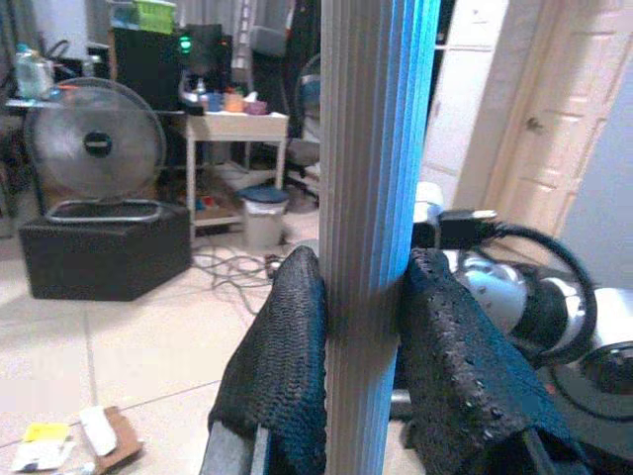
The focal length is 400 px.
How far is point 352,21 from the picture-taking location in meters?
0.07

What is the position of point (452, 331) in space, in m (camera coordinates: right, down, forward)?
(0.022, 0.015, 0.065)

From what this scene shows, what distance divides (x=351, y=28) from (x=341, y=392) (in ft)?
0.26

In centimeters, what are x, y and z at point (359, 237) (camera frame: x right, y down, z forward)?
(0.8, 0.0, 8.3)

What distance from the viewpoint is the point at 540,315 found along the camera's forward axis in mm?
297

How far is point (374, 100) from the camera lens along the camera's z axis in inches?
2.79

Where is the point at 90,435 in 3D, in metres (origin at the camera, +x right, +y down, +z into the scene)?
(-0.556, 0.481, 0.974)

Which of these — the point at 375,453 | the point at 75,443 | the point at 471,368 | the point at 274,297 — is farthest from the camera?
the point at 75,443

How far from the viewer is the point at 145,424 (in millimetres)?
1049

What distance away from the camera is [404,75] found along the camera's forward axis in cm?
6.8

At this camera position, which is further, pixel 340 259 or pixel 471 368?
pixel 340 259

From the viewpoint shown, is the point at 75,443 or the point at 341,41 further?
the point at 75,443

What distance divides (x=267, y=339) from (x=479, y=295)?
250 millimetres

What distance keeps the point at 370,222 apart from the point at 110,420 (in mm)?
1178

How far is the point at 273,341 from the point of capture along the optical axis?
65 millimetres

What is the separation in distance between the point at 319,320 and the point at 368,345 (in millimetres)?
23

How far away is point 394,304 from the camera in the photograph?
0.289 feet

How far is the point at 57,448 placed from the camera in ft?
3.06

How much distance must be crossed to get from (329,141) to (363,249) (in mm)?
23

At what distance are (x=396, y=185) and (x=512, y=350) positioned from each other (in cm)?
3.5

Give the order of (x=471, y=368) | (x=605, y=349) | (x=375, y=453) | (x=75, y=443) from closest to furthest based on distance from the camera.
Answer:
(x=471, y=368) → (x=375, y=453) → (x=605, y=349) → (x=75, y=443)

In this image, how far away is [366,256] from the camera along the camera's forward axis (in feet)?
0.28
